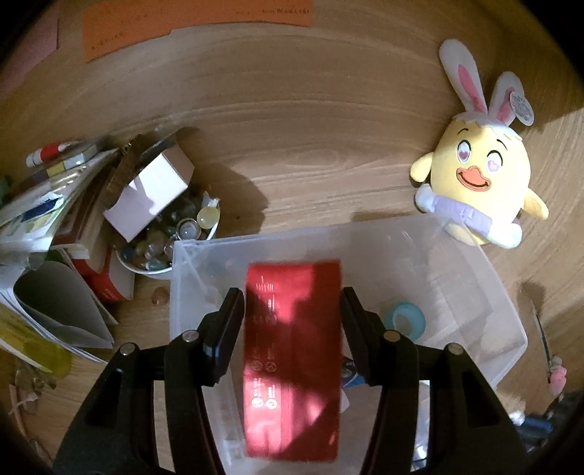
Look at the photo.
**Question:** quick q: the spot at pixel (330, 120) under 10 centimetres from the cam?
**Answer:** No

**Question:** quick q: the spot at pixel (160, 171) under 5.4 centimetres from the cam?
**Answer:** No

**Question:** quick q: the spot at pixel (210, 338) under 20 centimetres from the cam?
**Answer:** Yes

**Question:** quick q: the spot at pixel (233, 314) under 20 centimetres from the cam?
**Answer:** Yes

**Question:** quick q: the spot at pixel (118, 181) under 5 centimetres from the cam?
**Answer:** No

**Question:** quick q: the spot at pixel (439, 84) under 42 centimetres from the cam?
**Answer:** Yes

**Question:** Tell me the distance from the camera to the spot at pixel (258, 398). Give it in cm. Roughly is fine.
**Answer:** 9 centimetres

